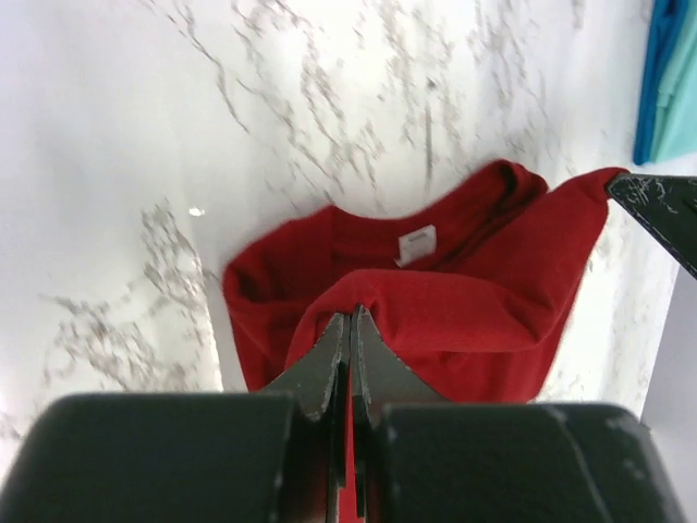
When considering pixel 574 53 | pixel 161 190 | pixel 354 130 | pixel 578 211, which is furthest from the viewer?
pixel 574 53

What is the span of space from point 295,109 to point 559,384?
414mm

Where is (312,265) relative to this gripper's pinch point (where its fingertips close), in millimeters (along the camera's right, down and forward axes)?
(-20, -18, 67)

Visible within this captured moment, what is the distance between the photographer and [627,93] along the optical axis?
1.245 ft

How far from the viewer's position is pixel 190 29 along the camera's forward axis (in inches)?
6.35

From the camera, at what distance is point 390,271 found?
0.17 metres

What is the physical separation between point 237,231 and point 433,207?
0.411 ft

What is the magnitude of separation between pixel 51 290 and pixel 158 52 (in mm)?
97

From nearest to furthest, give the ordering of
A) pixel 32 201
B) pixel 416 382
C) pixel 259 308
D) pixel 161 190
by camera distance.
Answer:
pixel 416 382, pixel 32 201, pixel 161 190, pixel 259 308

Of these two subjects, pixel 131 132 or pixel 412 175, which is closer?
pixel 131 132

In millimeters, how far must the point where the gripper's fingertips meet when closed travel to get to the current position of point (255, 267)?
69

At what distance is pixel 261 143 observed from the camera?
7.49 inches

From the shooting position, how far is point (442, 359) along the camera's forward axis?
0.25m

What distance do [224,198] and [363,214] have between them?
0.257 ft

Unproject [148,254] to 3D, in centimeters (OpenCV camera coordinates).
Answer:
(-8.4, -0.4, 17.4)

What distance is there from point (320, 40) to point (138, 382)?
173 mm

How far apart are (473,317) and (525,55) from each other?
0.654 ft

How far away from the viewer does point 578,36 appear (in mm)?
312

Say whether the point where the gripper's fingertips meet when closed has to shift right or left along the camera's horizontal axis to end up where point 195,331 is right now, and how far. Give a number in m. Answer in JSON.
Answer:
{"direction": "left", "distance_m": 0.071}

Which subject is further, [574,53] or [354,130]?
[574,53]

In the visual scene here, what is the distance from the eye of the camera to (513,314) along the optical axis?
19.9 cm

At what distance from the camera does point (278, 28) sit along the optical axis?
181 millimetres

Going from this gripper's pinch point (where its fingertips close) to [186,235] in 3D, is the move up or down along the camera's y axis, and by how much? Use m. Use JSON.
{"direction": "up", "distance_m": 0.030}

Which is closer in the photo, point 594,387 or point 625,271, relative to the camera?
point 625,271

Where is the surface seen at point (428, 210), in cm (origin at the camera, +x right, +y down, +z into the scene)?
(4.5, -3.2, 26.2)

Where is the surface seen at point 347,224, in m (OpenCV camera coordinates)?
(-0.004, -0.021, 0.228)

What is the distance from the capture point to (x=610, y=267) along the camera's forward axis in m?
0.46
